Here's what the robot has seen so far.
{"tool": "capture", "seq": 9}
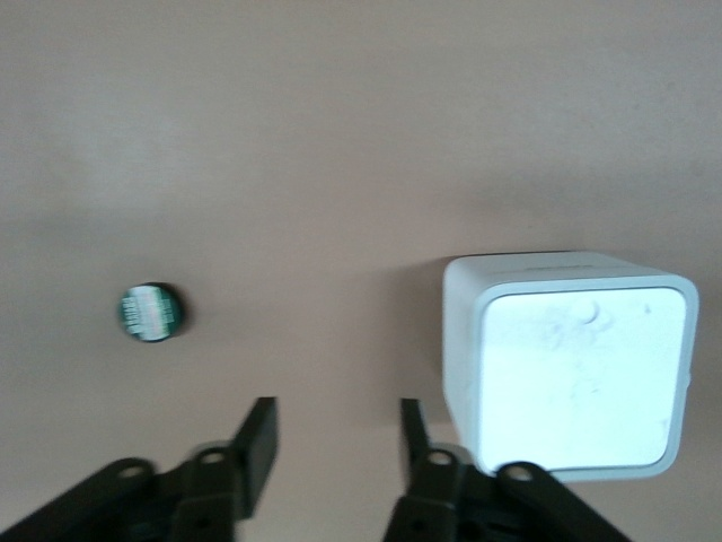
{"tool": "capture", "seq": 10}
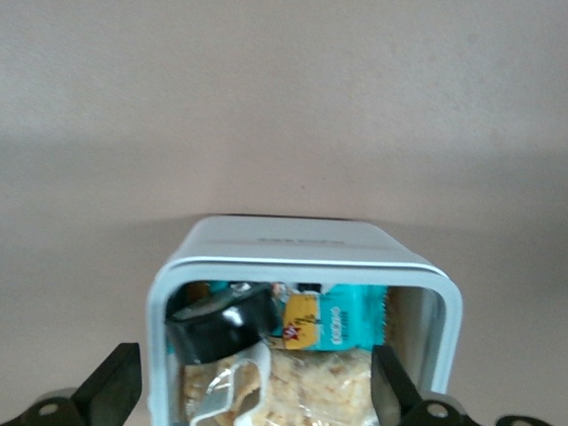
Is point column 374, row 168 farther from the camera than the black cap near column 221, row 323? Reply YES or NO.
YES
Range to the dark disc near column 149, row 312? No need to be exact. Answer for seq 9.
Close to 37 centimeters.
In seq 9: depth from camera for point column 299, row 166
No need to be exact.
Maybe 36 centimeters.
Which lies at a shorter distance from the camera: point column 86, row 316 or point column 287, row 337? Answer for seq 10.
Should be point column 287, row 337.
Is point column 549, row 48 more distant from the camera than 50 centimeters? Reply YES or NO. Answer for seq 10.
NO
